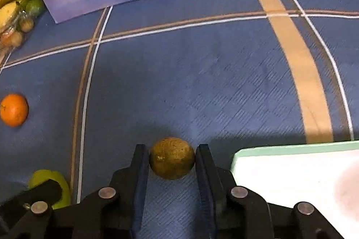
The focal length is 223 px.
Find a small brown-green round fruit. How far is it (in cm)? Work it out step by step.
Position in the image: (173, 165)
Edges: (172, 137), (172, 180)
Span in pixels = 180 - 137 = 43 px
Real span ~ 2.4 cm
Depth = focal length * real span / span in pixels = 223 * 2.4 / 43 = 12.4 cm
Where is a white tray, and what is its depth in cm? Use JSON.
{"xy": [334, 151], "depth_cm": 12.1}
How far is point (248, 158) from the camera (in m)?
0.138
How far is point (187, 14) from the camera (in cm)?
23.9
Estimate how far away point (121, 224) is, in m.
0.066
